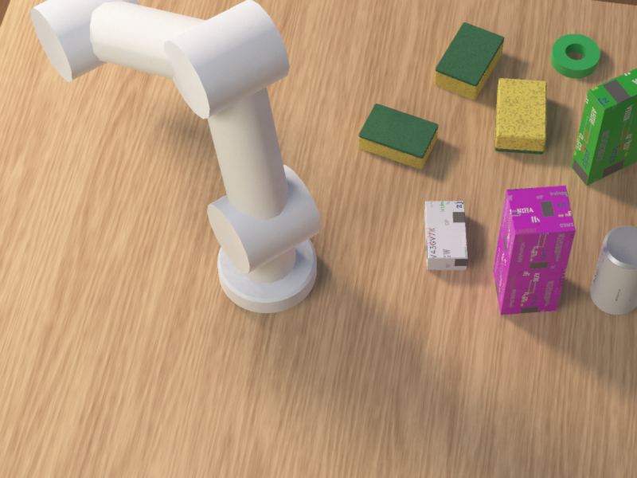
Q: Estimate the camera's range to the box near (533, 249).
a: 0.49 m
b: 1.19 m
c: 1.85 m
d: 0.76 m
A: c: 1.85 m
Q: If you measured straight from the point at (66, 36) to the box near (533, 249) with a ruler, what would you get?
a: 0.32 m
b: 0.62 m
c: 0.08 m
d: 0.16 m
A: b: 0.62 m
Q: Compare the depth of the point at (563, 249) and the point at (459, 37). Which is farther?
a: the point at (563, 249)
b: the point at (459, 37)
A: b: the point at (459, 37)
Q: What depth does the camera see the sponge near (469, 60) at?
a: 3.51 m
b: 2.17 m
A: b: 2.17 m
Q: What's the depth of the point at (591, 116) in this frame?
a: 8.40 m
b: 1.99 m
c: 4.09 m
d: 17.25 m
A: b: 1.99 m
